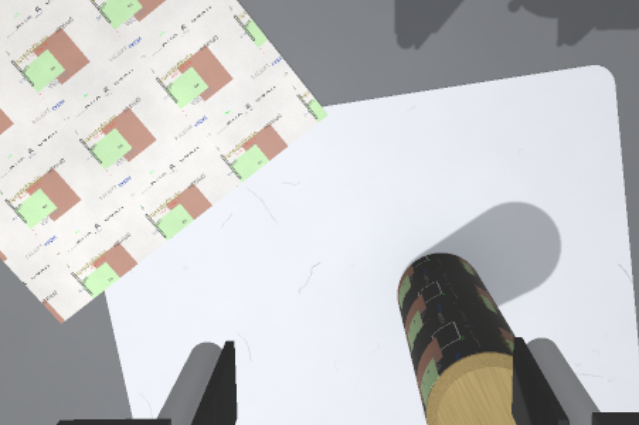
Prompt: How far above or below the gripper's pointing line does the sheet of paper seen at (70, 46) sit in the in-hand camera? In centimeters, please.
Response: 7.2cm up.

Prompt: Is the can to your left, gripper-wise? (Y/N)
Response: N.

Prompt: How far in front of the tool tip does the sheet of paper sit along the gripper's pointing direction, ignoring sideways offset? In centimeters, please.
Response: 23.8cm.

